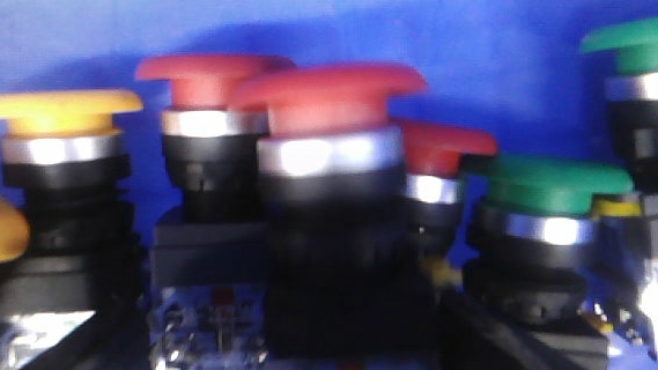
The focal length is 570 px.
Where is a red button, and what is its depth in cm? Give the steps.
Location: (204, 80)
Opposite edges: (215, 54), (215, 109)
Size in the image = 109 - 54 = 55 px
Actual size: about 1.2 cm
Depth = focal length * actual size / size in the image = 570 * 1.2 / 55 = 12.4 cm
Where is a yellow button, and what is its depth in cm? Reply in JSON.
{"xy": [58, 112], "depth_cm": 12.3}
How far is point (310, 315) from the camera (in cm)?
10.3
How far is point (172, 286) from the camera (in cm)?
13.2
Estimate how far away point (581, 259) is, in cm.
13.1
